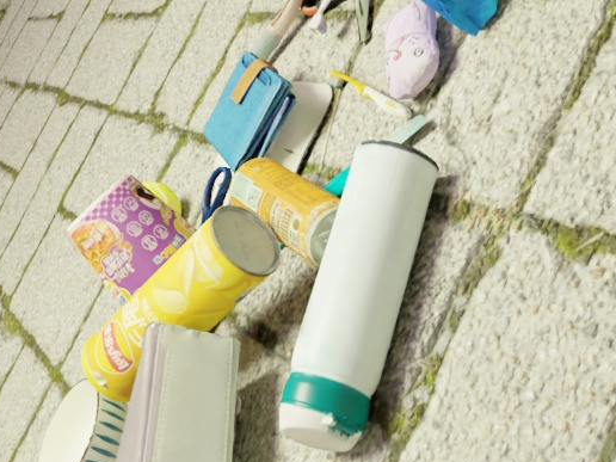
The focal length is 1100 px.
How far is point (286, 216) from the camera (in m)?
0.904
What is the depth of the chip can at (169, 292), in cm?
94.0
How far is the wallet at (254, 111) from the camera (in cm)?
108.6
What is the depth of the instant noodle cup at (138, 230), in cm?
105.6
